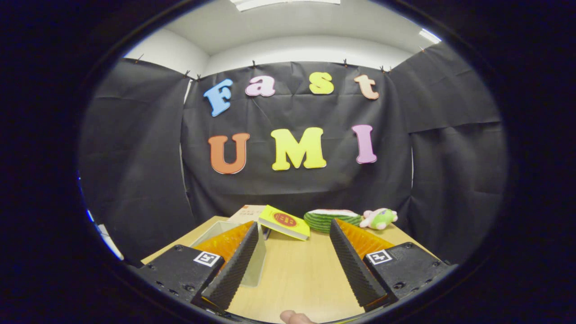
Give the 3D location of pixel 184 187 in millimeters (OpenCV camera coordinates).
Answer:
(-893, 226, 935)

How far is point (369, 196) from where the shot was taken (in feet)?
2.911

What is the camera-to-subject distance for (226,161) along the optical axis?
96.2 cm

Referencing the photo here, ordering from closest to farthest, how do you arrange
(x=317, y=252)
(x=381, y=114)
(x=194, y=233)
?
(x=317, y=252), (x=194, y=233), (x=381, y=114)

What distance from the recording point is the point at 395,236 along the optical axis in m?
0.493

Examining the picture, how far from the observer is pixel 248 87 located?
3.093 feet

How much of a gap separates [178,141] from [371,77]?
1.756 meters

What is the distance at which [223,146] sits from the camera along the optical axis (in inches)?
37.91

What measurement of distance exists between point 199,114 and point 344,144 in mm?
1166

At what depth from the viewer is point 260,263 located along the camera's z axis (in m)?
0.393

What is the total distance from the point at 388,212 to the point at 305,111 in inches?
33.62

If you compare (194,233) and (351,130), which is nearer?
(194,233)

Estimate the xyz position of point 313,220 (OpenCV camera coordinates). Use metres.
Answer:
(0.109, 0.328, 0.670)

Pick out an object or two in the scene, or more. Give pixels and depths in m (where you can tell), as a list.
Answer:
- green striped watermelon-slice plush [328, 217]: 0.638 m
- small pink-and-green soft toy [380, 218]: 0.536 m
- pale flat book [246, 213]: 0.739 m
- light wooden table [297, 274]
- red round emblem [284, 222]: 0.664 m
- clear plastic storage box [254, 265]

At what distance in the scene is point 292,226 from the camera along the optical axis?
0.651m

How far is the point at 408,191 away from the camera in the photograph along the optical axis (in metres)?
0.836

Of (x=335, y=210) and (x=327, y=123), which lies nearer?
(x=335, y=210)

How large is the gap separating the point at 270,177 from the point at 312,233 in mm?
483
